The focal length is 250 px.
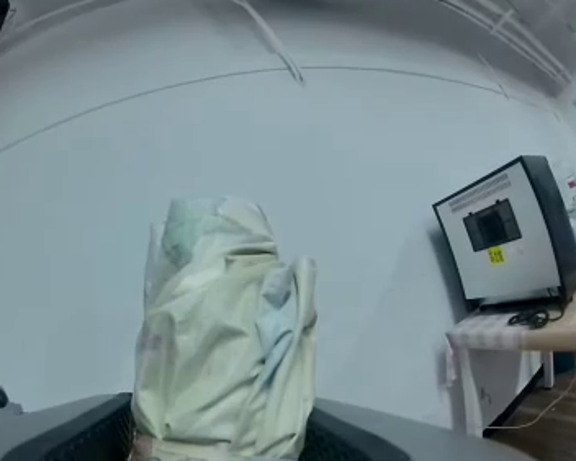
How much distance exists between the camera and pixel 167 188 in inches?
32.71

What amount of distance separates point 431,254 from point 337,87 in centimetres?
91.8

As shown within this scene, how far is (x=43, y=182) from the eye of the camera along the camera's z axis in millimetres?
679

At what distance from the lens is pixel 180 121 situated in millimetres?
947

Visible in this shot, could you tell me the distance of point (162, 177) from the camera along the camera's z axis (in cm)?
84.0

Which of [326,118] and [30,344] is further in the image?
[326,118]

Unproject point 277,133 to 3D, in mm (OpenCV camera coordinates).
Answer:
(-31, -412, 1058)

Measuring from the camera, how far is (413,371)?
882 mm

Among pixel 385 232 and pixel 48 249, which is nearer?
pixel 48 249

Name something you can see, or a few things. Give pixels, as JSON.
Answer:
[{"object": "umbrella", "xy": [215, 388]}]

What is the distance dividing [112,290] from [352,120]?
128.1 cm

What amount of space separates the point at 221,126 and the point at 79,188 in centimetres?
63.0

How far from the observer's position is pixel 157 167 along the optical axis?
2.780ft

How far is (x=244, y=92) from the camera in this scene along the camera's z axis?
43.21 inches

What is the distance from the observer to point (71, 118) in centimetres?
80.6

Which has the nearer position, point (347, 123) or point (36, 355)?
point (36, 355)

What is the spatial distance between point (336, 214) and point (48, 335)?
116.0 cm

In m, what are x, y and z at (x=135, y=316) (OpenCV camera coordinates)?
(-0.482, 0.272, 0.652)
